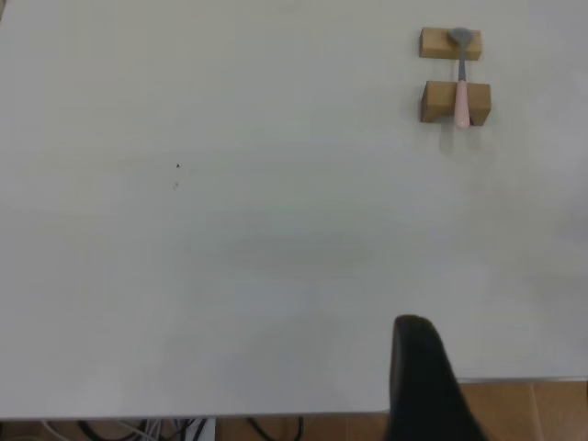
distance camera to pixel (554,302) ... 496 mm
pixel (122,384) camera range ... 471 mm
the pink spoon z distance from camera ... 539 mm
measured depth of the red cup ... red cup not found
